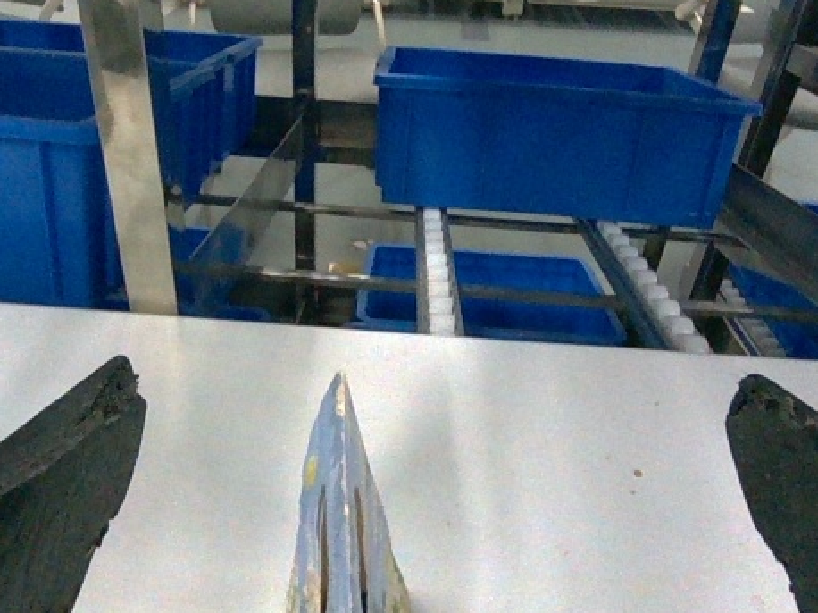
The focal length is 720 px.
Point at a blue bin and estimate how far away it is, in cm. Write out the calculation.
Position in the image: (626, 161)
Edges: (377, 123), (733, 151)
Size in pixels = sqrt((733 - 377)**2 + (151 - 123)**2) = 357 px
Physical size ~ 44.1 cm
Depth = focal length * physical size / size in pixels = 720 * 44.1 / 357 = 88.9 cm
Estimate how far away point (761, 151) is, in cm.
108.9
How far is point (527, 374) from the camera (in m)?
0.504
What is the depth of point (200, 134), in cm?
88.9
